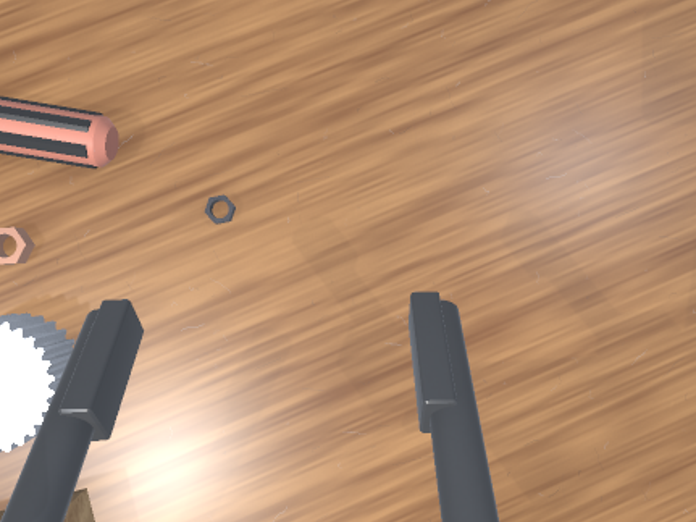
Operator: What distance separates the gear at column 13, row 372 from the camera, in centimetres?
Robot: approx. 18.4cm
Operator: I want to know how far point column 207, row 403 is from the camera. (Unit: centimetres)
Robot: approx. 21.0cm
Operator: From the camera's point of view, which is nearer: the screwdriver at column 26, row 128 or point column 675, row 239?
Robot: the screwdriver at column 26, row 128
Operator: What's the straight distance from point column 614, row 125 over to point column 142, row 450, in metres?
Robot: approx. 0.219m
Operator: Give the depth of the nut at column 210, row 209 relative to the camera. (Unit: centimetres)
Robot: approx. 20.7cm
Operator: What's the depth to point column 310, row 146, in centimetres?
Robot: approx. 21.2cm
